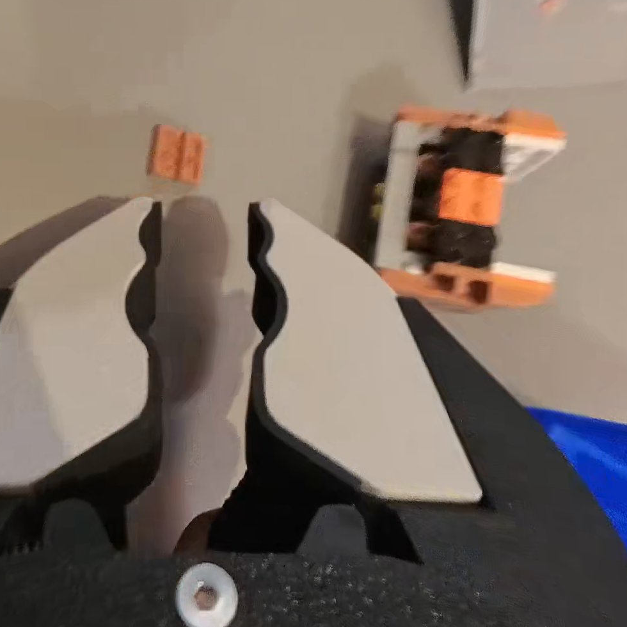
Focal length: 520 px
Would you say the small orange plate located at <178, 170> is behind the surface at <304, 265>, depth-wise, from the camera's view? yes
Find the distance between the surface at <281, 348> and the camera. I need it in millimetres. approx. 86 mm
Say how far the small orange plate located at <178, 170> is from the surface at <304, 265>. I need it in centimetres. approx. 7.0 cm
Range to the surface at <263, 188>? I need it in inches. approx. 6.8 in
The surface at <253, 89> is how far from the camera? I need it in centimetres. approx. 16.9 cm
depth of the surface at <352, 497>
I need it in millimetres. approx. 71 mm
